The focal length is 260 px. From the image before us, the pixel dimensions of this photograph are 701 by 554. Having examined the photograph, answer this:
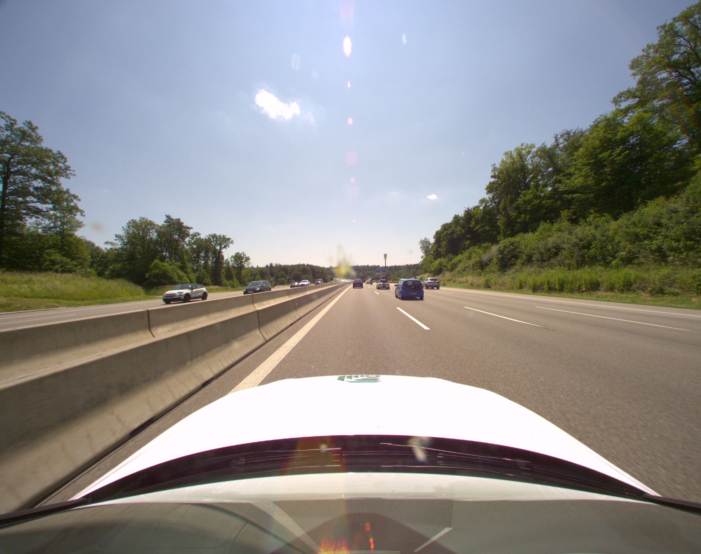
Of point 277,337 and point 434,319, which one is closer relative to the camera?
point 277,337

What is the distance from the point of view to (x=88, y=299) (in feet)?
90.3

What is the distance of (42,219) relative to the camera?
1518 inches

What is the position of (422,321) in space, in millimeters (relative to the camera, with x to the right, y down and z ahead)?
(2328, 1582, 9130)

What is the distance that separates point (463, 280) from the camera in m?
48.2

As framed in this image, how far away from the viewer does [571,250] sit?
26.2 meters

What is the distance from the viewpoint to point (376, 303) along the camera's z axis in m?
16.0

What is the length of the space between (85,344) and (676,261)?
95.1 ft

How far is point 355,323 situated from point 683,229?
24024 mm

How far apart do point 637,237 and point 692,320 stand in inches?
680

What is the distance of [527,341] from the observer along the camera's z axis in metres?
6.07

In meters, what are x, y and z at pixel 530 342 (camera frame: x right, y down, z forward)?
(4.05, 1.52, 6.07)

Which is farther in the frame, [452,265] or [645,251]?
[452,265]

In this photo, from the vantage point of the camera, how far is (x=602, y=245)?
2280 centimetres

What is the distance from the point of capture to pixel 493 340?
248 inches

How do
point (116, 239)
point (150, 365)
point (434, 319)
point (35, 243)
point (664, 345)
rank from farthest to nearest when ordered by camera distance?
point (116, 239) > point (35, 243) > point (434, 319) > point (664, 345) > point (150, 365)

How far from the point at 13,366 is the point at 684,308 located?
2264 centimetres

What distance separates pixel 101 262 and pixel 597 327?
4197 inches

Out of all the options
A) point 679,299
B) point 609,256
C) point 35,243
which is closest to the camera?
point 679,299

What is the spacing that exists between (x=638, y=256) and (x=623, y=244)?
1465mm

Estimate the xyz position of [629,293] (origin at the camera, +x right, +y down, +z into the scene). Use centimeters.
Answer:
(1923, 121, 1841)

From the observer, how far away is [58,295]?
24698mm

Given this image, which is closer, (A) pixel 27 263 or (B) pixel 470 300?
(B) pixel 470 300
